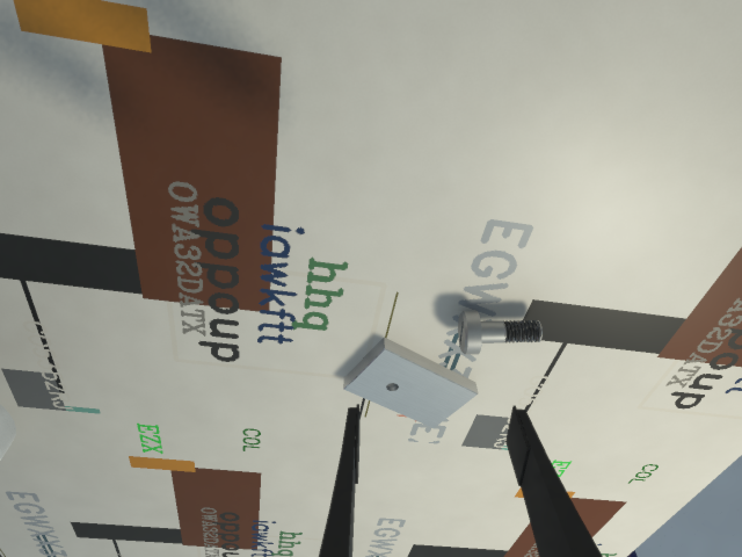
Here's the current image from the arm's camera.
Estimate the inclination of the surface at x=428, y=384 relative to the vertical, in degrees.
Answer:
90 degrees
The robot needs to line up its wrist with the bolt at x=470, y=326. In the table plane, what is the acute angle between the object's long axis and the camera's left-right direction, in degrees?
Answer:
1 degree
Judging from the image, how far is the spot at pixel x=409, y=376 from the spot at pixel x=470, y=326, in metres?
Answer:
0.06 m
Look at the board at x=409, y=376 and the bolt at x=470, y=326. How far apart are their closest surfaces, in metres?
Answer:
0.03 m
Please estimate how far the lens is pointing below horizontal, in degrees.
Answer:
52 degrees
